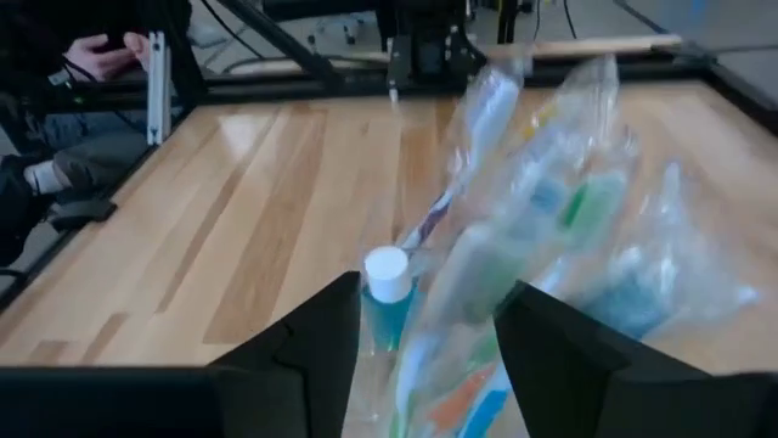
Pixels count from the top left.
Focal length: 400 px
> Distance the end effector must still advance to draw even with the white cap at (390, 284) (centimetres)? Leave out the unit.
7.9
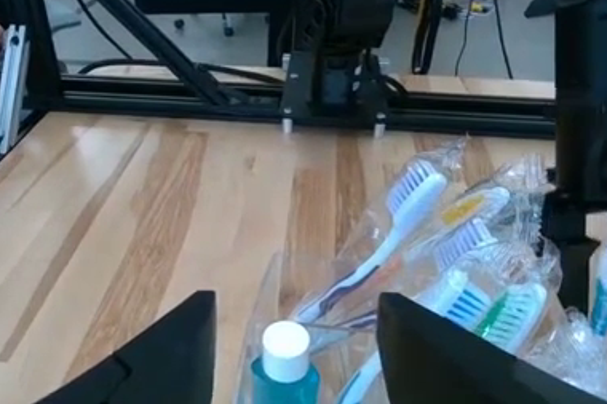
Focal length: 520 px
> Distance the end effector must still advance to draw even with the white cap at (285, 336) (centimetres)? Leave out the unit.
11.6
